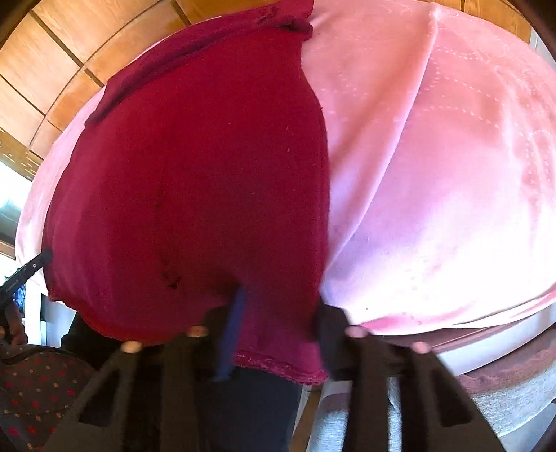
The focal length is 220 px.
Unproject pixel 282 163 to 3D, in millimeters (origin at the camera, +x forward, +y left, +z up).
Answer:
(108, -2, 31)

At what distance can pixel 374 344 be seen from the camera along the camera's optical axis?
0.212ft

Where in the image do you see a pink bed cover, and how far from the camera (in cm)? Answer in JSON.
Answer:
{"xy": [436, 174], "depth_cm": 9.0}

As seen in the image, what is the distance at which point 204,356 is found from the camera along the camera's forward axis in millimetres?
65

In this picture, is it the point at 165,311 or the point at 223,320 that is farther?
the point at 165,311

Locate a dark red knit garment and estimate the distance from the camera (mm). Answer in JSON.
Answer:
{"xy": [201, 174], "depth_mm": 123}

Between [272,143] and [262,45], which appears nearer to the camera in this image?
[272,143]

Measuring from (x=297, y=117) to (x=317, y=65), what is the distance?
71 millimetres

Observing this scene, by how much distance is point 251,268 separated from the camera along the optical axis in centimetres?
10.8

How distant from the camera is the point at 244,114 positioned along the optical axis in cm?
12.1

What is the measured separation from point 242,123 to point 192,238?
0.072 m

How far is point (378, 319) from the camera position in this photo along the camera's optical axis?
0.328 feet

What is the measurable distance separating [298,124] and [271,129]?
15 mm

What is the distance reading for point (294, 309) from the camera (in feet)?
0.327

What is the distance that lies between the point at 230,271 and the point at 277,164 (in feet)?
0.193

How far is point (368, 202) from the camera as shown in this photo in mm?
98

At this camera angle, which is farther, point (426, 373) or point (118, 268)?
point (118, 268)

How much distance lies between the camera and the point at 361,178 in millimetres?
99

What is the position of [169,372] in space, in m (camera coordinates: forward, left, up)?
(0.051, 0.033, -0.044)
